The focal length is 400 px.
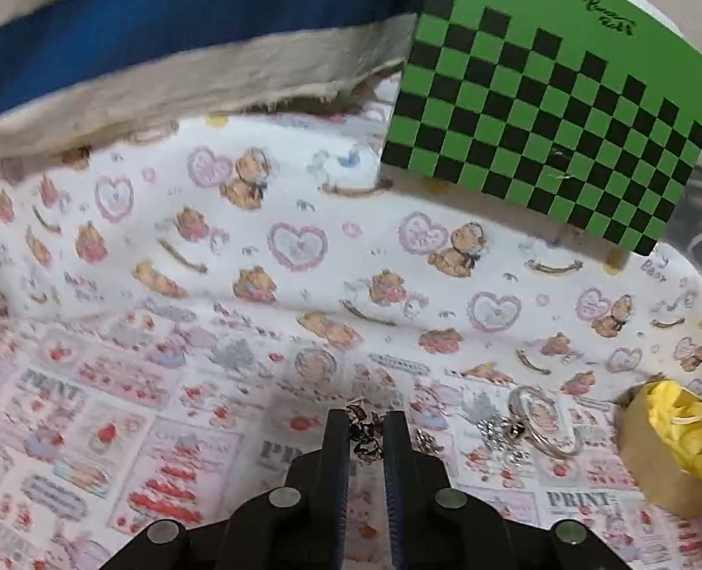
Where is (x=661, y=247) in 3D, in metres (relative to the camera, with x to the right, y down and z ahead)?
(0.227, -0.034, 0.224)

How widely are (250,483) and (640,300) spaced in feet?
0.924

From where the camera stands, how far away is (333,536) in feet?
0.208

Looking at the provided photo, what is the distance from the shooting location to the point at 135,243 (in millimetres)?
243

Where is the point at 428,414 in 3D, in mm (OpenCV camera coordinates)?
(50, 82, 239)

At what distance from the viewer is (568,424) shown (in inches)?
9.99

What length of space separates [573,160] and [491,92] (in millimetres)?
55

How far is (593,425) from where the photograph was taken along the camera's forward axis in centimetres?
25.4

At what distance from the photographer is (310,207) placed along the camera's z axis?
22.3 cm

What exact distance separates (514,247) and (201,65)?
0.691 ft

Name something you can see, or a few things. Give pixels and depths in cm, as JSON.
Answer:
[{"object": "striped tote bag", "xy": [138, 20], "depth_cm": 15.3}, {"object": "green checkered box", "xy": [548, 103], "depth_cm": 15.8}]

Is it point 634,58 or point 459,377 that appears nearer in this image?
point 634,58

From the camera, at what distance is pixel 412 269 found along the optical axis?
0.775 ft

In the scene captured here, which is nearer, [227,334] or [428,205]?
[428,205]

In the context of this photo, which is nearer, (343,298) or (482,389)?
(343,298)

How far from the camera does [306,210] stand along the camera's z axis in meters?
0.224

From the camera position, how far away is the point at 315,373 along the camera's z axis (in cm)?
25.0

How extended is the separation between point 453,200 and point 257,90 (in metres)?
0.134
